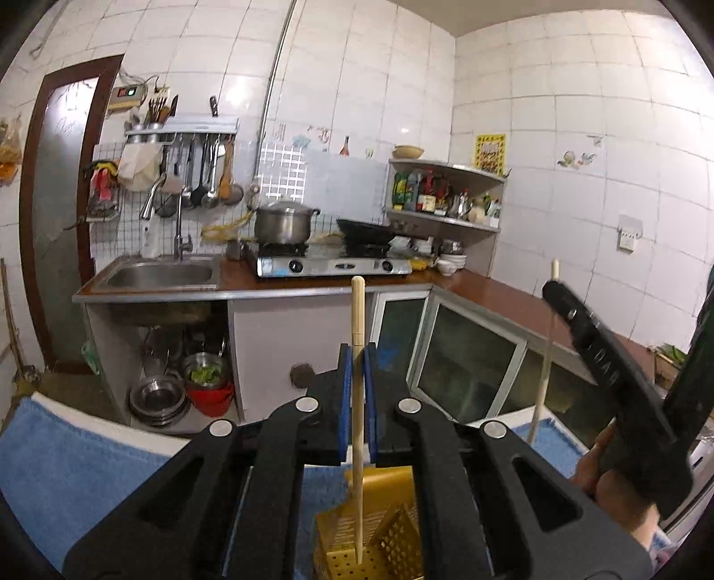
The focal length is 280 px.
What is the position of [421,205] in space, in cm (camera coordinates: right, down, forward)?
(38.3, -46.5, 155.3)

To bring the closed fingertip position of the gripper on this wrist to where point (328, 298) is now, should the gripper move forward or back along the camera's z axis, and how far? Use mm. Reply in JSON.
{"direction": "forward", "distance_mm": 973}

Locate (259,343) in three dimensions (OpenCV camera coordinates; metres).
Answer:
(-0.379, 0.231, 1.011)

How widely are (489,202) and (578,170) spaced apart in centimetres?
60.7

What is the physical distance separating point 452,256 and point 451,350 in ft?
2.250

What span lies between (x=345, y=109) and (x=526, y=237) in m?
1.288

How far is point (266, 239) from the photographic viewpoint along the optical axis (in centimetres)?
107.3

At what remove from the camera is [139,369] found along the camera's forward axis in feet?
3.538

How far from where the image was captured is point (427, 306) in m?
1.305

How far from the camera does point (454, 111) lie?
1708 millimetres

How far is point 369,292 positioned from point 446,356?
0.502 m

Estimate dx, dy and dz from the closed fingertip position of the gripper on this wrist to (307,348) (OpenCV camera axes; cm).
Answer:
(-20.8, 23.9, 101.2)

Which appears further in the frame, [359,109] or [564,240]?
[359,109]

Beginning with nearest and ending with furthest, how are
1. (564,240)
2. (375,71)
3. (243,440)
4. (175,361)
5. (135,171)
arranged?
(243,440) < (135,171) < (175,361) < (564,240) < (375,71)

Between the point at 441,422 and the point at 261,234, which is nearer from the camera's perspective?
the point at 441,422

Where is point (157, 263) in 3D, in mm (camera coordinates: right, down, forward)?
(-877, -94, 986)

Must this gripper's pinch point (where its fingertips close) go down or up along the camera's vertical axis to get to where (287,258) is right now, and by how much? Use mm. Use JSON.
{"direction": "up", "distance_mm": 128}

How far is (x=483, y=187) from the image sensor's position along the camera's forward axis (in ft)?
5.100

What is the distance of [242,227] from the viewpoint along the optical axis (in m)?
1.308

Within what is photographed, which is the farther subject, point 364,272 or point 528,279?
point 528,279

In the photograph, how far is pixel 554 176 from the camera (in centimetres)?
115.3

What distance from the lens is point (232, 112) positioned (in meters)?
1.101

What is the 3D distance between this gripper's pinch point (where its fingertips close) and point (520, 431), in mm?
458

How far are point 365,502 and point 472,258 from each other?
1.764 metres

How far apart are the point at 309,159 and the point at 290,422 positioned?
1.521 metres

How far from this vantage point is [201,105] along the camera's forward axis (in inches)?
39.68

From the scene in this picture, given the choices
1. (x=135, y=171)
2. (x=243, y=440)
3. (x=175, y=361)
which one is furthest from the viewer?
(x=175, y=361)
